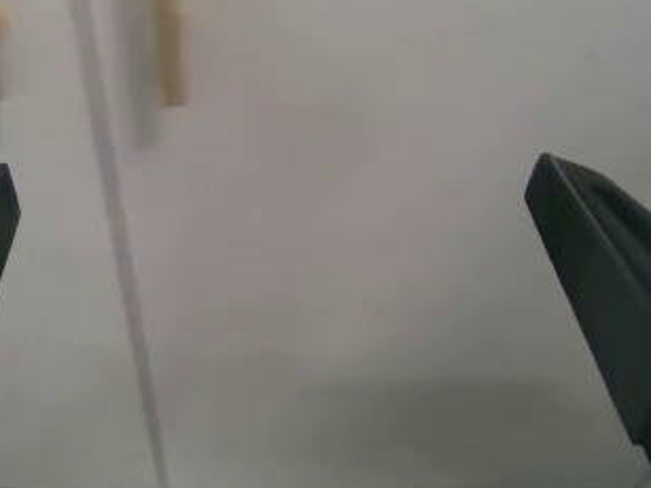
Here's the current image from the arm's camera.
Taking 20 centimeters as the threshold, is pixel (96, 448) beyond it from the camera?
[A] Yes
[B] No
A
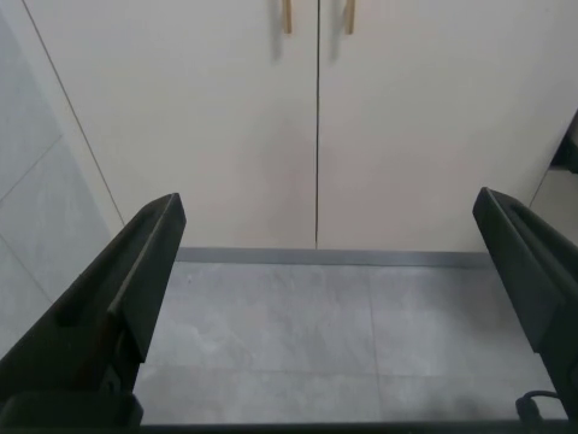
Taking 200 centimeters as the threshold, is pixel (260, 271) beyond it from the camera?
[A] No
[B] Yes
A
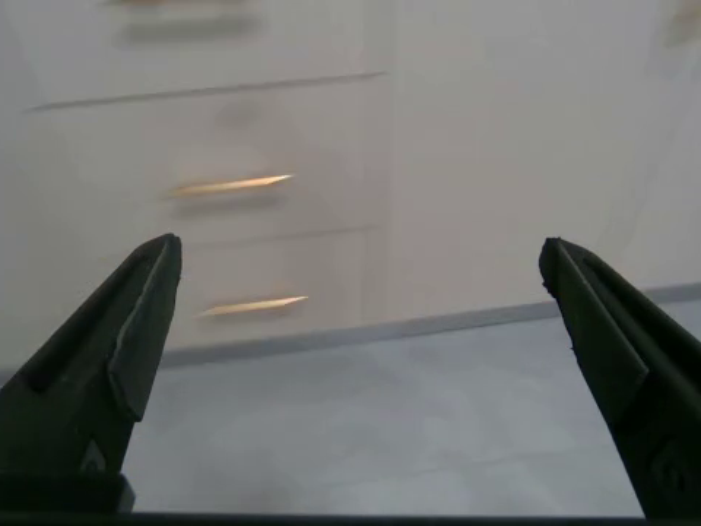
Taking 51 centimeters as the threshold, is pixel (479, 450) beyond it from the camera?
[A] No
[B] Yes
B
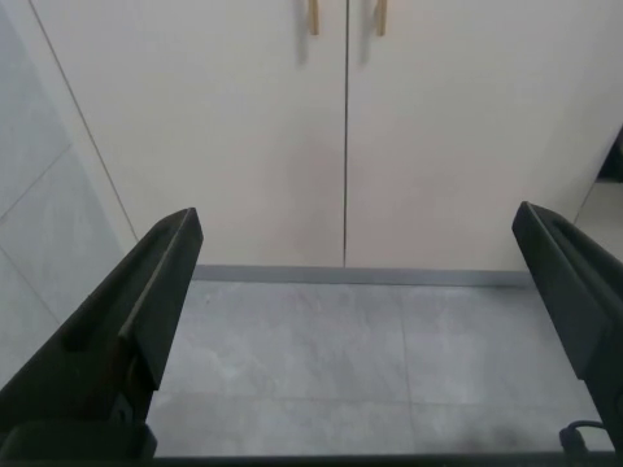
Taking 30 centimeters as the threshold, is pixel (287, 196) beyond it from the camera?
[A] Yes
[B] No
A
